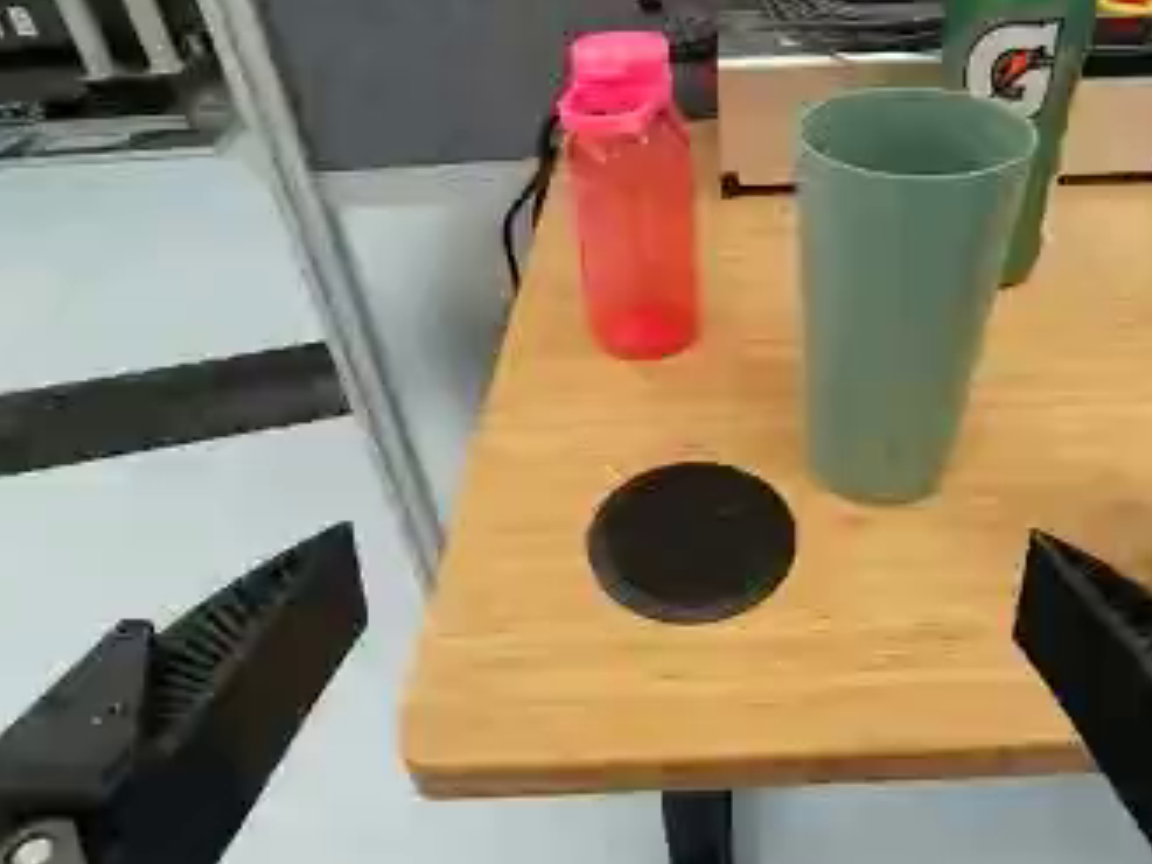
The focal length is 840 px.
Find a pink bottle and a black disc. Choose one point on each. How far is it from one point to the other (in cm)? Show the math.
Pink bottle: at (632, 229), depth ≈ 43.8 cm
Black disc: at (691, 547), depth ≈ 36.8 cm
Difference across the image ≈ 15.4 cm
Depth difference = 43.8 - 36.8 = 7.0 cm
Straight-line distance = √(difference across the image² + depth difference²) = √(15.4² + 7.0²) = 16.9 cm
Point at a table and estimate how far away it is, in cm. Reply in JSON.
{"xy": [537, 690], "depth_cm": 32.0}
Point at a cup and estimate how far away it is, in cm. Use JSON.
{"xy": [912, 306], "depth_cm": 31.5}
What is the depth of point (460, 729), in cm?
30.9
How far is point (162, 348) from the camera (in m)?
1.742
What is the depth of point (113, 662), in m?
0.124
